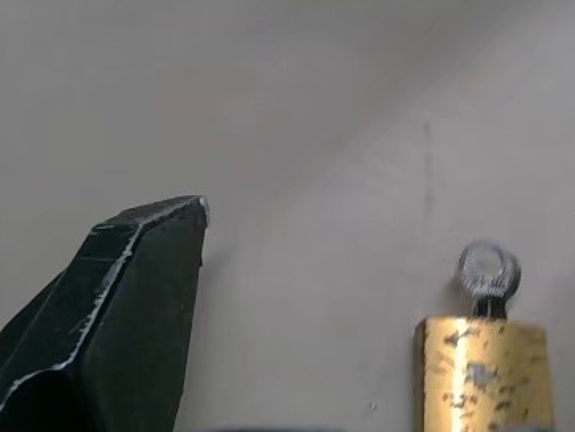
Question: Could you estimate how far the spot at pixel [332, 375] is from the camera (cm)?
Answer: Looks like 10.7 cm.

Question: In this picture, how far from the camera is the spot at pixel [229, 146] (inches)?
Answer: It's 5.1 in away.

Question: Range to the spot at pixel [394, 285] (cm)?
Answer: Estimated at 11.6 cm.

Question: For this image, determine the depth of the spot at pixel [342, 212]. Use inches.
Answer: 4.9 in or so.

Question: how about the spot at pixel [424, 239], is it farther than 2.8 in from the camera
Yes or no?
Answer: yes

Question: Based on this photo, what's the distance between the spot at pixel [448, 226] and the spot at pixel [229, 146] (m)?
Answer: My estimate is 0.047 m.

